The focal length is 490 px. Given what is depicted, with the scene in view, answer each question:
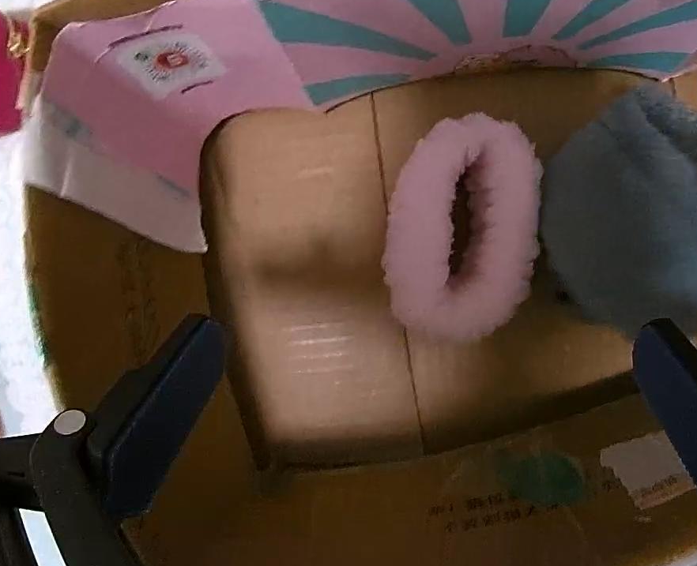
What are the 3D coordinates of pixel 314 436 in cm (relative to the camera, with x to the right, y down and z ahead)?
(-1.5, 6.2, 18.9)

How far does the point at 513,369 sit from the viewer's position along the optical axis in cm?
18.1

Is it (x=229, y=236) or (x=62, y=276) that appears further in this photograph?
(x=229, y=236)

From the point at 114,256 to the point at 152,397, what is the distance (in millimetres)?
63

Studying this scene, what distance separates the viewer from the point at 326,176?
180 millimetres

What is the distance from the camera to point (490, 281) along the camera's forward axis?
0.142 meters

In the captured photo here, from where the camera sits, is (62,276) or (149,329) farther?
(149,329)

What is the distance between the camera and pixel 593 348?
0.177 metres

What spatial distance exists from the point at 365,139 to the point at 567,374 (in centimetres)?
12.3

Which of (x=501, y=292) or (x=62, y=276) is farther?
(x=501, y=292)

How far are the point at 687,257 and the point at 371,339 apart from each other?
0.376 ft

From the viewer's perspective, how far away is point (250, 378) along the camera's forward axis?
0.189 meters

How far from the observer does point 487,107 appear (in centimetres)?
16.7

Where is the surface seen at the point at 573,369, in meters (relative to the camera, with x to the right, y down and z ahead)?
(0.088, 0.038, 0.179)

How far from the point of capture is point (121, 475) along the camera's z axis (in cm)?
7.5

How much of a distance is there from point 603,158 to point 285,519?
0.523ft

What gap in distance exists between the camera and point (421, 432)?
0.186 m

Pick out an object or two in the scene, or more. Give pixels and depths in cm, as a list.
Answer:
- cardboard box (114,298): 13.2 cm
